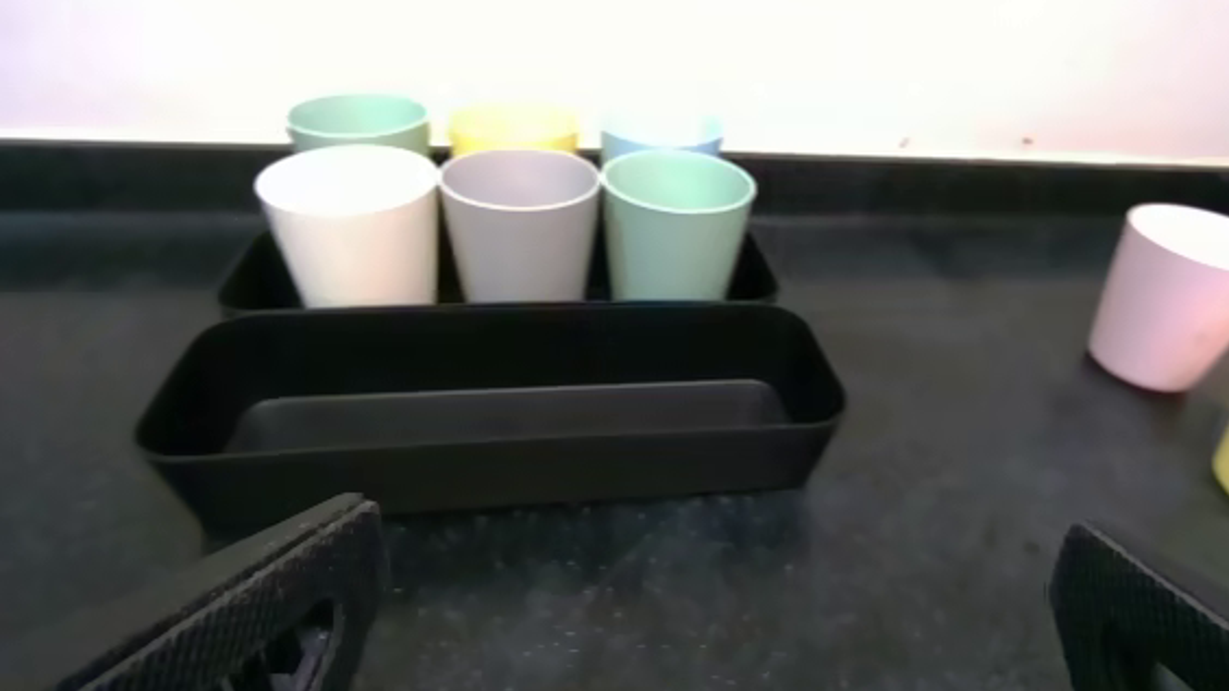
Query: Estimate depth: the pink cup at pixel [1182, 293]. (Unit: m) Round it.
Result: 0.37 m
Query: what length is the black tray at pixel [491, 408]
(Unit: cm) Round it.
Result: 27 cm
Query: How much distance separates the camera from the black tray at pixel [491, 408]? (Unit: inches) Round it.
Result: 13 in
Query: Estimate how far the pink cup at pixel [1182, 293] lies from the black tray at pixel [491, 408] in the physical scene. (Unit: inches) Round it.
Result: 14 in
